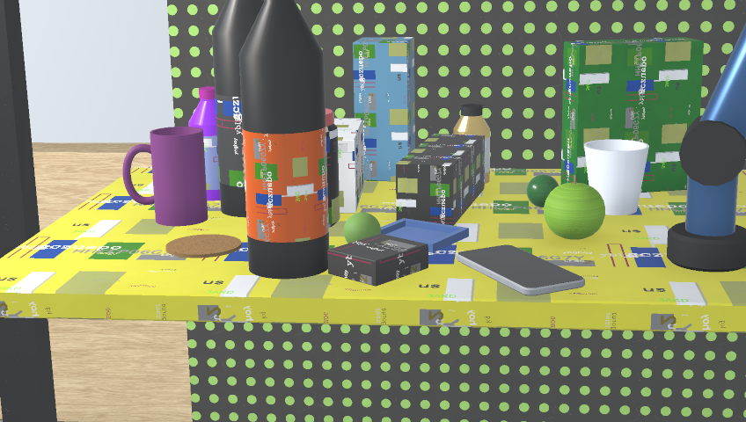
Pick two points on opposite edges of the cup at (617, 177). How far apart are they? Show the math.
True size: about 6.7 cm
Edges: (588, 177), (642, 177)
Apparent size = 642 - 588 = 54 px
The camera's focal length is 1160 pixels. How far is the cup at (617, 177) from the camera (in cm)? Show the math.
Depth = focal length * true size / apparent size = 1160 * 6.7 / 54 = 143.9 cm
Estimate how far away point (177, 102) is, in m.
2.043
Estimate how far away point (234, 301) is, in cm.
117.8
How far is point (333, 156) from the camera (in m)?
1.406
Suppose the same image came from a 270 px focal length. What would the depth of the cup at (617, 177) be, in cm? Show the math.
Depth = focal length * true size / apparent size = 270 * 6.7 / 54 = 33.5 cm
